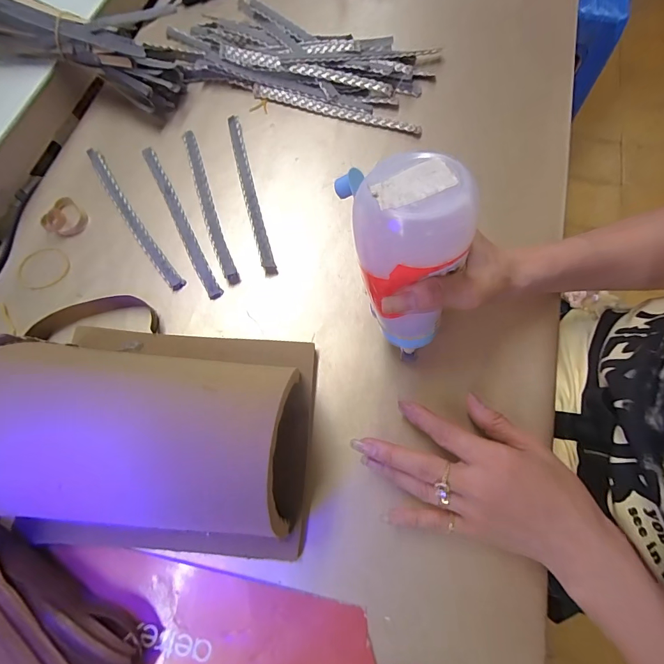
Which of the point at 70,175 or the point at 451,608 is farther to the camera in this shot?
the point at 70,175

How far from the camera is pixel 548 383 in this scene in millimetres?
318

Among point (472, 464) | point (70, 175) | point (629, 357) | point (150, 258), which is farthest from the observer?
point (70, 175)

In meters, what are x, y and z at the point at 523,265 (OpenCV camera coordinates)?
(0.141, -0.048, 0.271)

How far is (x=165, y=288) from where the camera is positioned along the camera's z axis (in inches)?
13.40

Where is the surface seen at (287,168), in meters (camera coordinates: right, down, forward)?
(-0.046, -0.170, 0.386)

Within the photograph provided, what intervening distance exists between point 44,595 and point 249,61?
1.652ft

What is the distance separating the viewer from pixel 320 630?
0.253 metres

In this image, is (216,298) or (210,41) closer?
(216,298)

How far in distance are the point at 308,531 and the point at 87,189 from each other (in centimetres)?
38.8

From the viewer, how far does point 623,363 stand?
0.923 ft

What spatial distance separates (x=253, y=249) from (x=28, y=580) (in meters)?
0.293

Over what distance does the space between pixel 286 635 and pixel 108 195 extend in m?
0.415

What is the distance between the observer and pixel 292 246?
1.160 ft

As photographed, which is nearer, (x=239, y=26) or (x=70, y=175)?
(x=70, y=175)

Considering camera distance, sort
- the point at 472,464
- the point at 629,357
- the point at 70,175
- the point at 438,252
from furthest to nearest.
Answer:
the point at 70,175, the point at 629,357, the point at 472,464, the point at 438,252

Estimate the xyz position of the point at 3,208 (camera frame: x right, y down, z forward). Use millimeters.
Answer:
(-342, -129, 384)

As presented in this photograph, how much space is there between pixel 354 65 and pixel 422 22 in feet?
0.420

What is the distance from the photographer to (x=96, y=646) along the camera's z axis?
231mm

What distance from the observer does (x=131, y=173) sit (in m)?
0.385

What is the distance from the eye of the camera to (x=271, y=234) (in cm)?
35.7

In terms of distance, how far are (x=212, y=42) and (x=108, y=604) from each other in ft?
1.833

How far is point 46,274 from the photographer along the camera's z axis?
0.348 m
